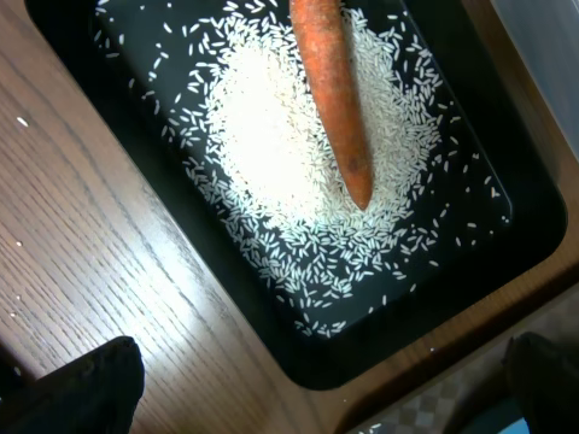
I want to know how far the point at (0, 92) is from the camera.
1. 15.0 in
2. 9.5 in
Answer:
2.
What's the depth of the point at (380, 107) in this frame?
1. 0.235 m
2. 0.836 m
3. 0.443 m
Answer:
1.
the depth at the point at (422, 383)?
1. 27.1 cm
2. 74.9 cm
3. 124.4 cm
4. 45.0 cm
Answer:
1.
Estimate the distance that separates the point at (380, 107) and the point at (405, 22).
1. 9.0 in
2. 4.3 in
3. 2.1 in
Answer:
3.
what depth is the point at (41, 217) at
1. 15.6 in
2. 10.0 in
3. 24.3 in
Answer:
2.
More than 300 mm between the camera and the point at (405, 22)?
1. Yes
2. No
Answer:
2.
